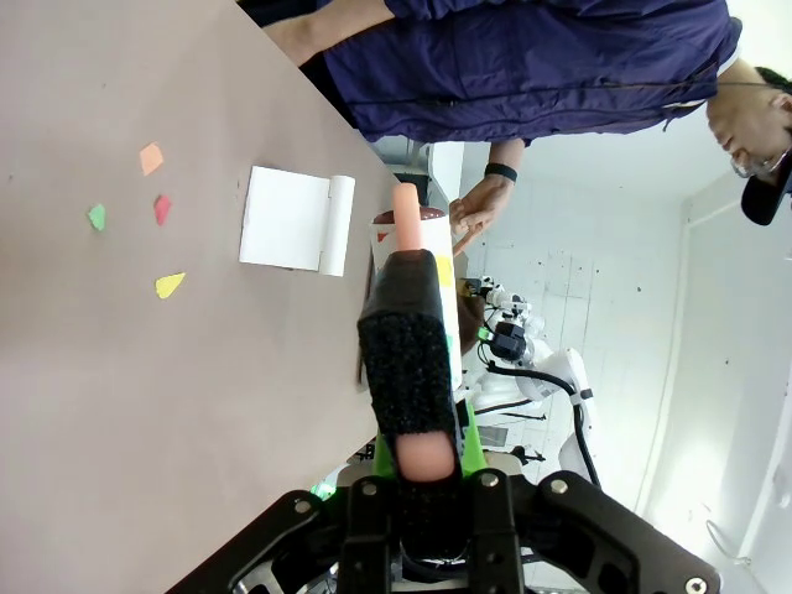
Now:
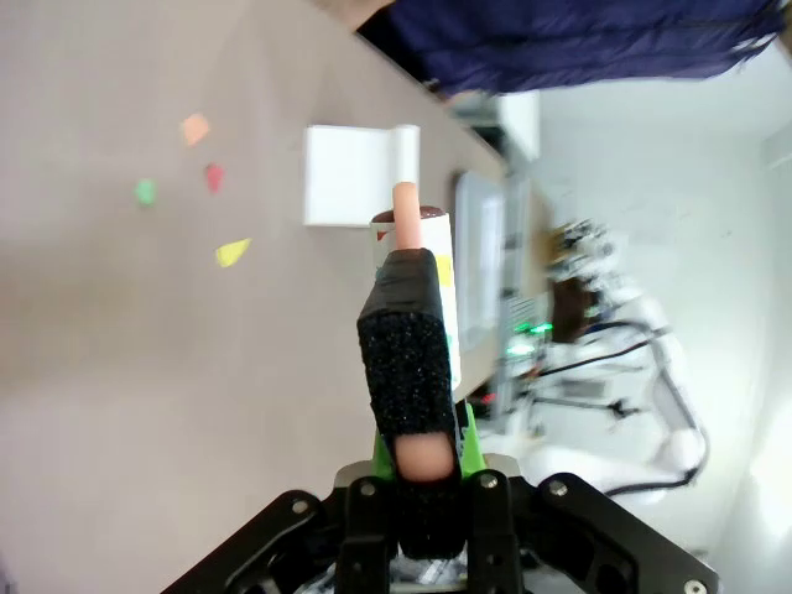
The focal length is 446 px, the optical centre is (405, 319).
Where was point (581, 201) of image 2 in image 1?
[494, 252]
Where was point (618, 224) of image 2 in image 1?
[532, 276]
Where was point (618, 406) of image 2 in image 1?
[521, 453]
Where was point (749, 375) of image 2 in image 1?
[656, 424]
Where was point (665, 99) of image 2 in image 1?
[587, 158]
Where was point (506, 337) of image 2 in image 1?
hidden
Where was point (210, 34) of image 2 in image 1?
[177, 64]
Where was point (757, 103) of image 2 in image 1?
[680, 165]
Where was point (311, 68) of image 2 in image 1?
[261, 109]
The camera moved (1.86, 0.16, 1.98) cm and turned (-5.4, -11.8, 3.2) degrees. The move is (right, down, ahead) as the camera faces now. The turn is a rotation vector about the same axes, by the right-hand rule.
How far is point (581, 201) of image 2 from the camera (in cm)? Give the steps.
In image 1: (494, 252)
Lens distortion: too large to triangulate
Depth ≈ 379.0 cm
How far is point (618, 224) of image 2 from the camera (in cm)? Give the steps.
In image 1: (532, 276)
Lens distortion: too large to triangulate
Depth ≈ 362.3 cm
